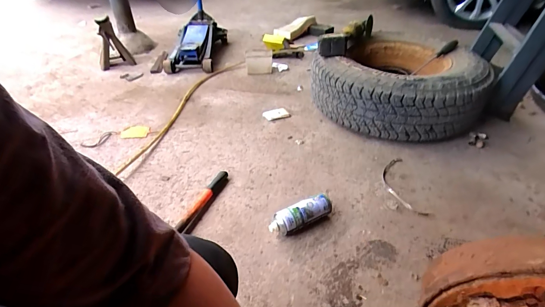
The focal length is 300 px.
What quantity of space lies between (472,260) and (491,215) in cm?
48.8

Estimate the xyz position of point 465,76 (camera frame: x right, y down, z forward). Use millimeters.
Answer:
(632, -252, 972)

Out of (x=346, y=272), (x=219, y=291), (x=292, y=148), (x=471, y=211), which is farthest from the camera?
(x=292, y=148)

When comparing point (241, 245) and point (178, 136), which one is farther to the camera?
point (178, 136)

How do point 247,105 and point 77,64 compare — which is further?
point 77,64

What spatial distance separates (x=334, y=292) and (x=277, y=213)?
0.238 metres

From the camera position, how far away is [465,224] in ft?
2.736

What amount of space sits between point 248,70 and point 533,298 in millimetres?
1473

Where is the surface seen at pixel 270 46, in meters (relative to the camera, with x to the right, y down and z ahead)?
(-0.011, -0.632, 1.752)

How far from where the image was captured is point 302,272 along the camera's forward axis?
0.726m

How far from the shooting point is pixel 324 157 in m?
1.064

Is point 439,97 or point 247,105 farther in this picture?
point 247,105

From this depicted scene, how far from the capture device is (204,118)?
4.190ft

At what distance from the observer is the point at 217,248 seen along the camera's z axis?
0.393m

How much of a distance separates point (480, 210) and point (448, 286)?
51.5cm

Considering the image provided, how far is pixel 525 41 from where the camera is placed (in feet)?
3.405

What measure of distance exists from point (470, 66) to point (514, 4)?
1.865 ft

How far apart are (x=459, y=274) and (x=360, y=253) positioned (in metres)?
0.314

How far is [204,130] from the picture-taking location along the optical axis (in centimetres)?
120.1

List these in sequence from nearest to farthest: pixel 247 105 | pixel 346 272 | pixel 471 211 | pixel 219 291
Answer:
pixel 219 291 → pixel 346 272 → pixel 471 211 → pixel 247 105

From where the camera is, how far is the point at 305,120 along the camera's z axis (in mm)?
1240

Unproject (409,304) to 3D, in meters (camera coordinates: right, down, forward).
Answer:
(0.305, 0.336, 0.661)

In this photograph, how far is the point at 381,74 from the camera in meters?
1.007
